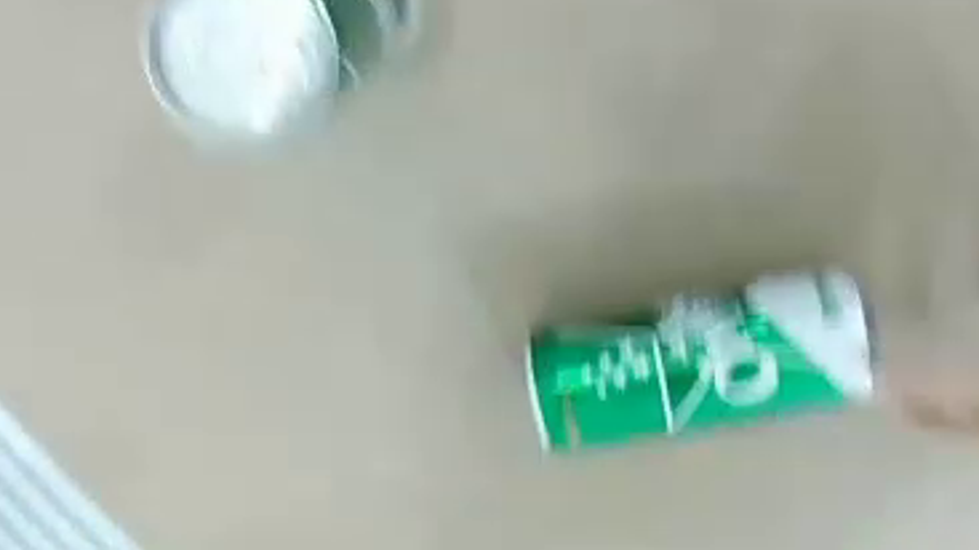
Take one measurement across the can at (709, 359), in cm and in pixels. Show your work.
Physical span ≈ 12.9 cm
Edges: (533, 393), (868, 330)
Span in pixels = √((868 − 533)² + (393 − 330)²) = 341 px
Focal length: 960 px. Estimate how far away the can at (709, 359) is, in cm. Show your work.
Distance from the camera = focal length × physical span / span in pixels = 960 × 12.9 / 341 = 36.3 cm
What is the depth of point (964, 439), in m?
0.393
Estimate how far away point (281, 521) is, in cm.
46.6
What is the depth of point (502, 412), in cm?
42.0
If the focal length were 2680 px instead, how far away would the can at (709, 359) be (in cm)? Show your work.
Distance from the camera = focal length × physical span / span in pixels = 2680 × 12.9 / 341 = 101.4 cm
